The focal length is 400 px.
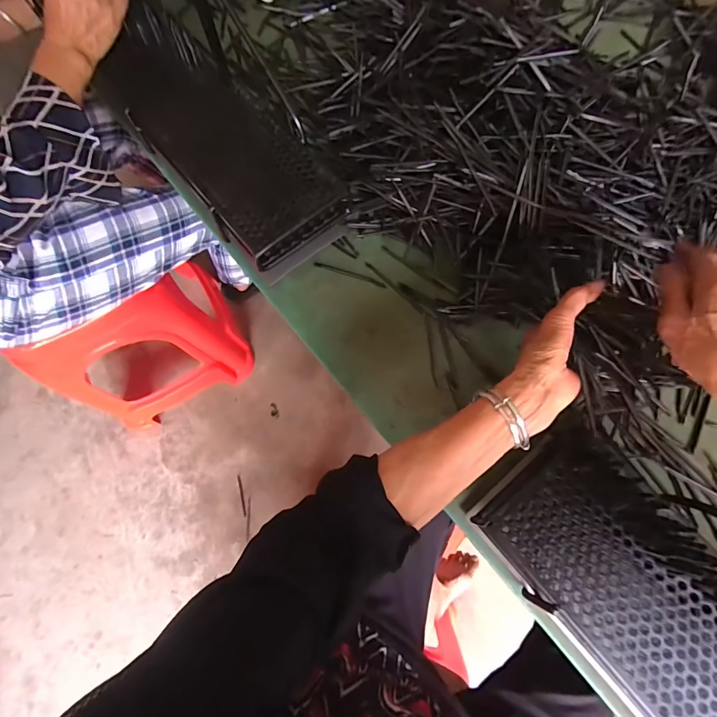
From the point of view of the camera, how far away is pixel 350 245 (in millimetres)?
571

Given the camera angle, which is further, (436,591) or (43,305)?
(436,591)

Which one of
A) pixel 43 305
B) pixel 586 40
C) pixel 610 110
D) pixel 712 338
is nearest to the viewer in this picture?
pixel 712 338

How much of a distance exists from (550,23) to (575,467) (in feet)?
1.70

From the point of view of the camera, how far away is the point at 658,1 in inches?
27.24

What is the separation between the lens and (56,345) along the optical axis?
78.5cm

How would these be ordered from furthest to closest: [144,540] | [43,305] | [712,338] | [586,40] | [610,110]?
[144,540]
[586,40]
[43,305]
[610,110]
[712,338]

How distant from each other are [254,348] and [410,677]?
0.88 metres

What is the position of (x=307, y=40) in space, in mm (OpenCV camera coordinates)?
(-88, -553, 691)

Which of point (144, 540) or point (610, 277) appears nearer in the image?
point (610, 277)

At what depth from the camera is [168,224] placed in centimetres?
66.9

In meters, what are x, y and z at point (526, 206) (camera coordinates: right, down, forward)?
(0.205, -0.186, 0.486)

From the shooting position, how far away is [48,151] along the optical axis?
0.47m

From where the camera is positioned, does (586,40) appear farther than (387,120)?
Yes

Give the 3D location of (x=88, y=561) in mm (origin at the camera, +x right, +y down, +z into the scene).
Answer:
(-701, 528, 1032)

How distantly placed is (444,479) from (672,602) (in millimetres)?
238

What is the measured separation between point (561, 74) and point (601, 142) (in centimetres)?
9.9

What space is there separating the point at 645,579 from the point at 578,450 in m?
0.12

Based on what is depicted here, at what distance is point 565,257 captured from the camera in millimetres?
505

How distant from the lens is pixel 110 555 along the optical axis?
1036 mm

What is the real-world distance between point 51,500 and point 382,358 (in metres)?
1.10

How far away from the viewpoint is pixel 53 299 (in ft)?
2.06

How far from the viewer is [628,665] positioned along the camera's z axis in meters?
0.34
